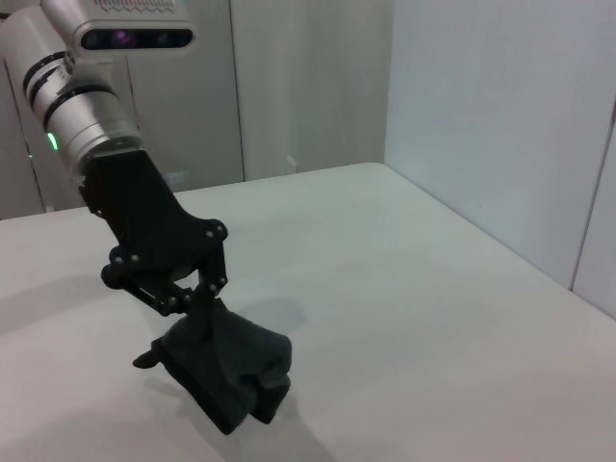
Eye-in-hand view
How far away does the point at (353, 423) sit from the point where this was shot? Reply in plain English.
=> The depth at the point at (353, 423) is 44.4 centimeters.
Work out how far the point at (497, 371) is from the camera's viewpoint. Reply in plain English.
=> By my estimate, the point at (497, 371) is 49.7 centimeters from the camera.
From where this photo was taken, how far away is the point at (389, 195)? Reply in plain English.
=> From where the picture was taken, the point at (389, 195) is about 79.8 centimeters away.
Find the depth of the point at (602, 129). Reply in plain English.
=> The point at (602, 129) is at a depth of 52.8 centimeters.
camera-to-point at (271, 266) minus camera-to-point at (215, 240)? Reply in plain English.
=> The camera's distance to the point at (271, 266) is greater than its distance to the point at (215, 240) by 24.1 centimeters.
Report the depth value at the point at (245, 329). Reply in plain English.
=> The picture puts the point at (245, 329) at a depth of 39.6 centimeters.
